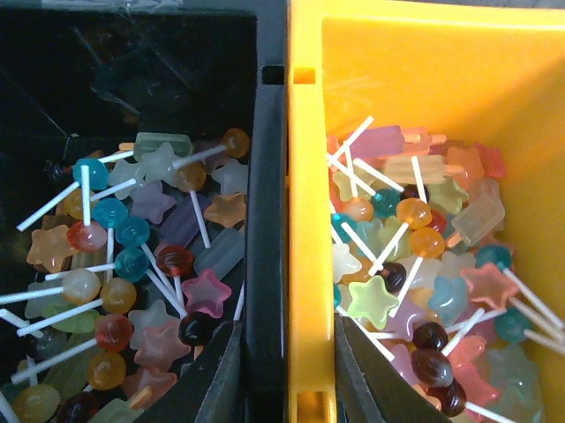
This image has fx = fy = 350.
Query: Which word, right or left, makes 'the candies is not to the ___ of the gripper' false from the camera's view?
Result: right
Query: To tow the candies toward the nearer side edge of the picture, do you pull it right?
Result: yes
